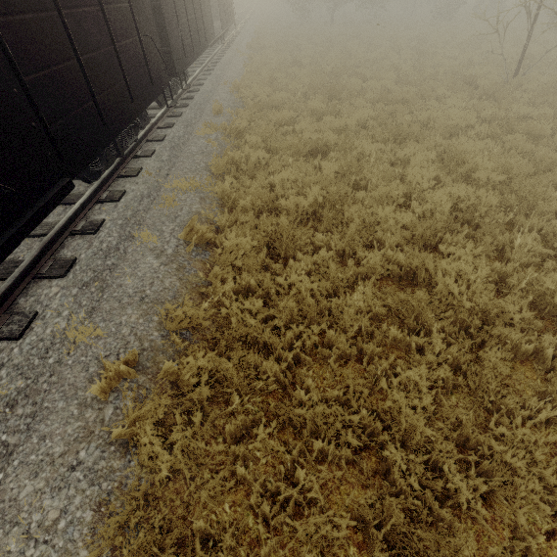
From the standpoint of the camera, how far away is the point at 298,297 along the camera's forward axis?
417cm

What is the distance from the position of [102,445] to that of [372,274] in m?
4.02

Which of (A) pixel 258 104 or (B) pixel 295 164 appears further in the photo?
(A) pixel 258 104

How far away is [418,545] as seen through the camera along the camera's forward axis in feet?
7.68

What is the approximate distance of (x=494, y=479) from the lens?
2.69 m

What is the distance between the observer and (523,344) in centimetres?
367

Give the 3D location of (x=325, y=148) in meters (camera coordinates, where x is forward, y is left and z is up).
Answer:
(7.91, -1.20, 3.36)

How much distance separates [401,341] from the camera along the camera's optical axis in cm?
404

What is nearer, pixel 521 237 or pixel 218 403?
pixel 218 403

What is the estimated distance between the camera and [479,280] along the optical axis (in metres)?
3.91

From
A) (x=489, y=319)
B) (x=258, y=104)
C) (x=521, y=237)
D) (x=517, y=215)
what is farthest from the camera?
(x=258, y=104)

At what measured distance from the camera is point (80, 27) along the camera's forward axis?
4251 millimetres

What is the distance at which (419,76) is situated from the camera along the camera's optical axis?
12187 millimetres

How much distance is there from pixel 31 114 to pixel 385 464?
17.0 feet

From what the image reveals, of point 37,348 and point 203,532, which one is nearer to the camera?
point 203,532

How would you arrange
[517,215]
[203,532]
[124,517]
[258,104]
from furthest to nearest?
[258,104] > [517,215] > [203,532] > [124,517]

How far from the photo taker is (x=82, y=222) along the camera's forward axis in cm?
527

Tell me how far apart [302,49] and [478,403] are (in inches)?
955

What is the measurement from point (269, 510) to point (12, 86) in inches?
192

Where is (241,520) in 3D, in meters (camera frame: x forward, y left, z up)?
(2.91, 0.34, -2.17)

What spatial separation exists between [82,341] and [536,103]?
13.3m

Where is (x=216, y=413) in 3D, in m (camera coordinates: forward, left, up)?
(3.50, 0.68, -1.47)
